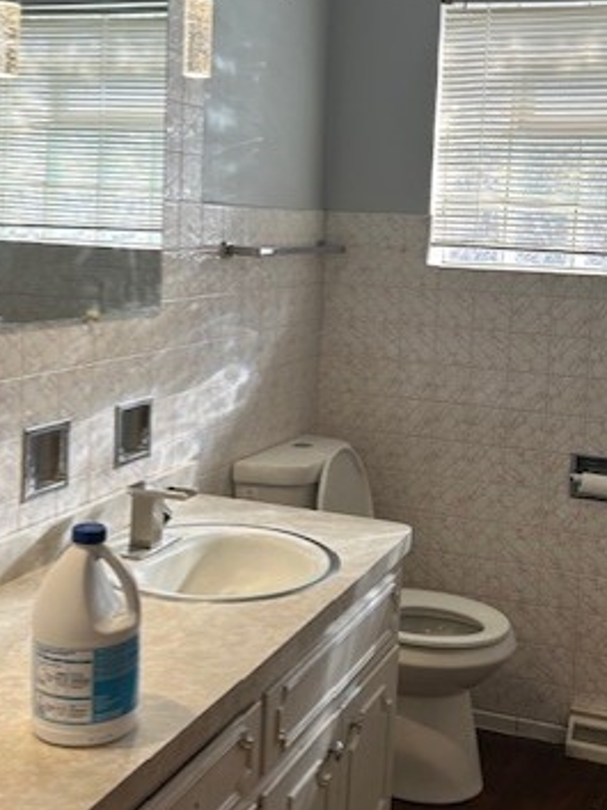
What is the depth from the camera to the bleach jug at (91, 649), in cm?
136.2
